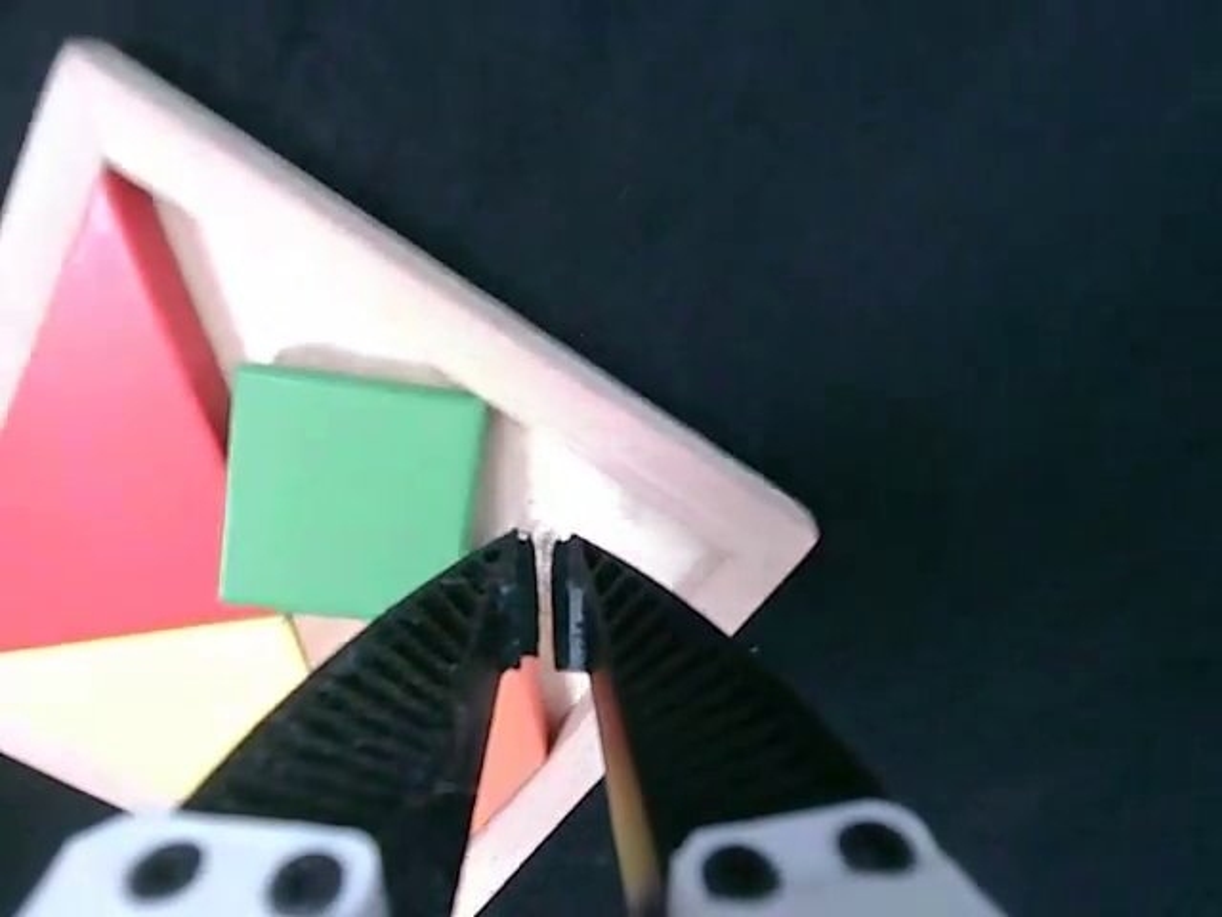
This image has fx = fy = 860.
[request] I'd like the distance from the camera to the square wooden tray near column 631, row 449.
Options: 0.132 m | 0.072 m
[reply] 0.132 m
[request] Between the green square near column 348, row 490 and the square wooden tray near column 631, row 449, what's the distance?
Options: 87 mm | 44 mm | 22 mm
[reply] 44 mm
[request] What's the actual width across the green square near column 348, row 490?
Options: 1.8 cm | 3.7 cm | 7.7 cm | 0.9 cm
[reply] 3.7 cm
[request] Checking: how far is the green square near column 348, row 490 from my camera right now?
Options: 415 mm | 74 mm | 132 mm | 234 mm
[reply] 132 mm
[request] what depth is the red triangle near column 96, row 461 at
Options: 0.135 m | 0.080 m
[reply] 0.135 m
